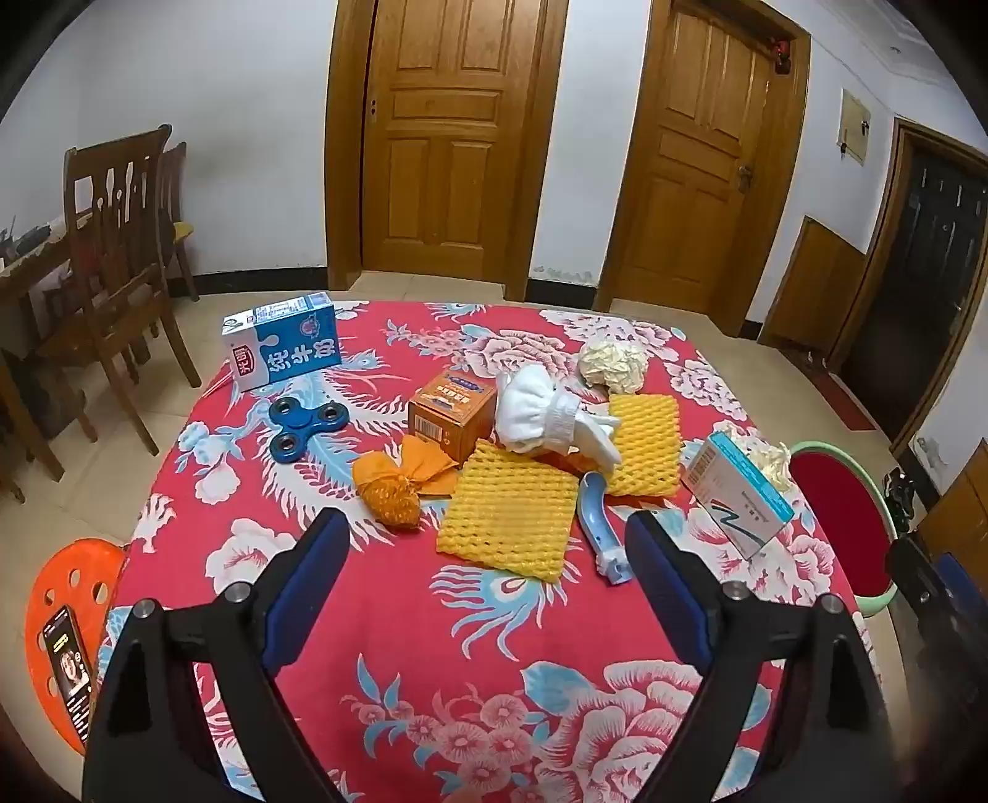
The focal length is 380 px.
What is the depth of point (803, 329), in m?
1.814
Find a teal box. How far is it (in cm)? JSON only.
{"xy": [738, 491], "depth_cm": 22.0}
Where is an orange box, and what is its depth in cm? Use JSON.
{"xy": [449, 411], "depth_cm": 24.4}
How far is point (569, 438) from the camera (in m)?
0.231
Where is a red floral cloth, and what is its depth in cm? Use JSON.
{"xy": [470, 642], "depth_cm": 17.4}
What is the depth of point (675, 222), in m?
1.719
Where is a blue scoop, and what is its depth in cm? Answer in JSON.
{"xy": [599, 524], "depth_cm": 22.7}
